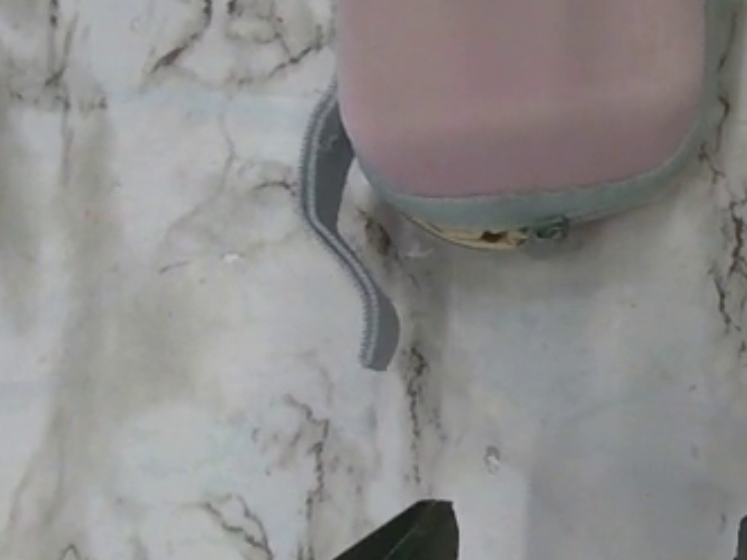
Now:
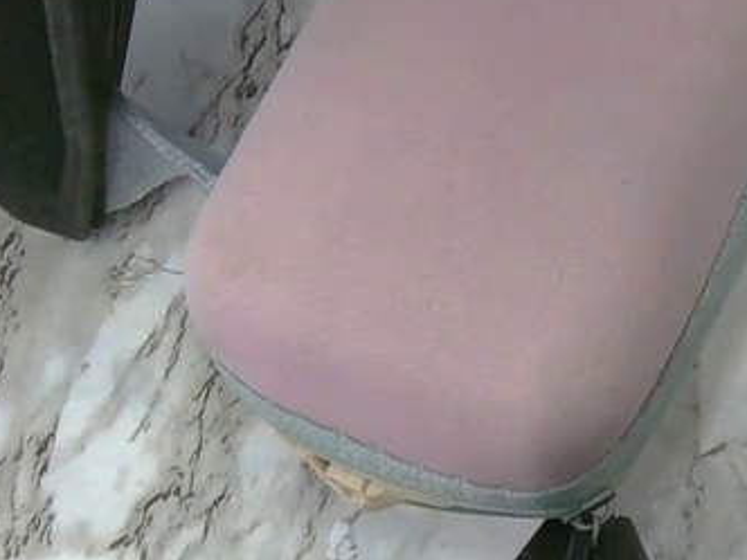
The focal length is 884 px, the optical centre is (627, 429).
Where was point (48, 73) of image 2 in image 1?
out of view
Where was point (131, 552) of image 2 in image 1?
out of view
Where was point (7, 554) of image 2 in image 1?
out of view
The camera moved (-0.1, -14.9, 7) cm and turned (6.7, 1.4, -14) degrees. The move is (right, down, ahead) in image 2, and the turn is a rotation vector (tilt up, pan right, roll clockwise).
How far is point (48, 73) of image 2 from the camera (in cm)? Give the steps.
Same point in image 1: out of view, so can't triangulate
Estimated depth ≈ 13.4 cm
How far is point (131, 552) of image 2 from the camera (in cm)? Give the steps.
Same point in image 1: out of view, so can't triangulate
Estimated depth ≈ 15.9 cm
